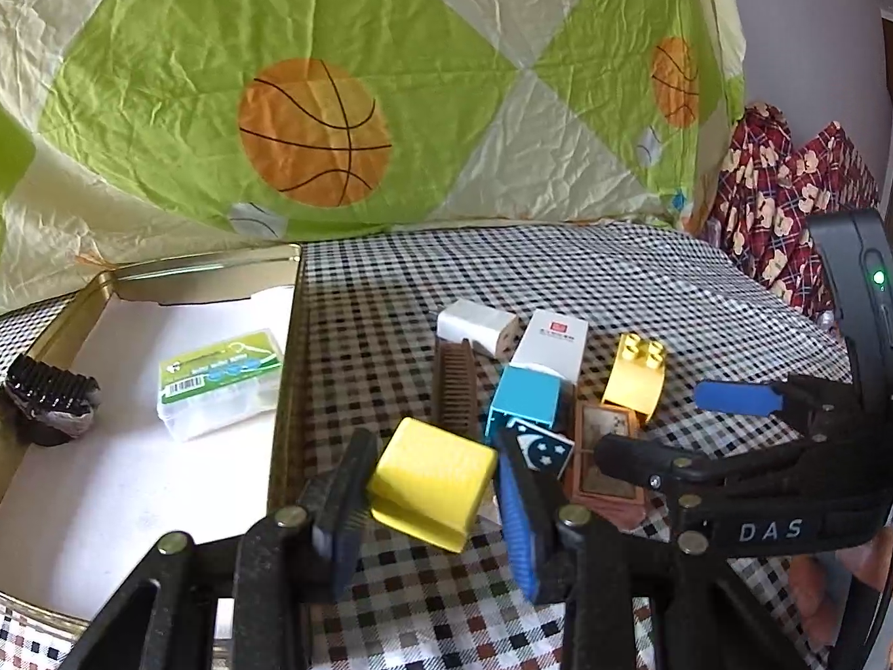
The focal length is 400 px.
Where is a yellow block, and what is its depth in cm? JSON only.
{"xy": [431, 478], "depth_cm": 9.8}
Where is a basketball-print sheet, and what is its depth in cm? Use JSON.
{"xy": [147, 75], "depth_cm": 23.8}
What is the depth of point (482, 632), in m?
0.12
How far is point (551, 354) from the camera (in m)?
0.23
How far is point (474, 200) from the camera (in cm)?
45.8
